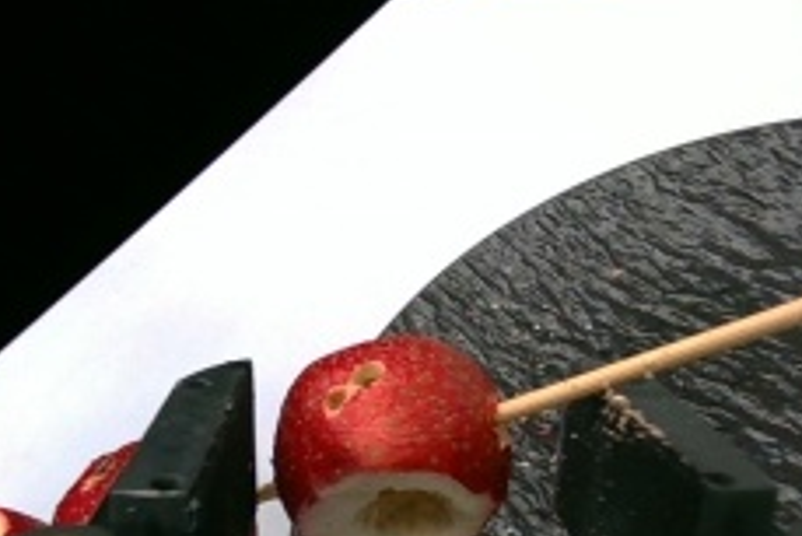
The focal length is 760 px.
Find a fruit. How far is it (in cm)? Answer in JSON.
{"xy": [390, 436], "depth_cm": 8.6}
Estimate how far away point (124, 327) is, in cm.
42.1
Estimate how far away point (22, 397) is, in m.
0.432
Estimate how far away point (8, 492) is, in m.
0.364
